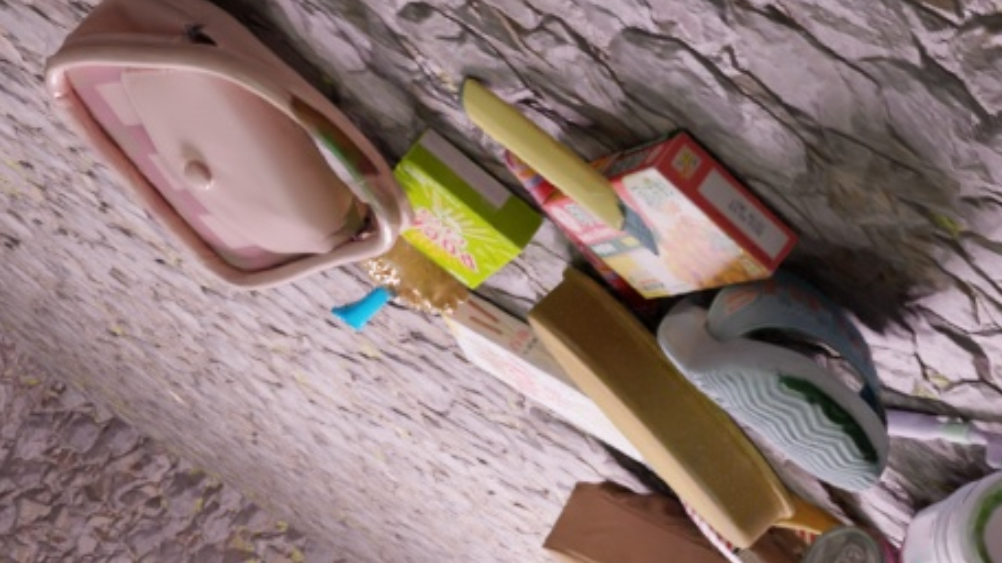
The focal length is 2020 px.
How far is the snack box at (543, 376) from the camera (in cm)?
140.4
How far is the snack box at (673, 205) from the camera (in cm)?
99.3
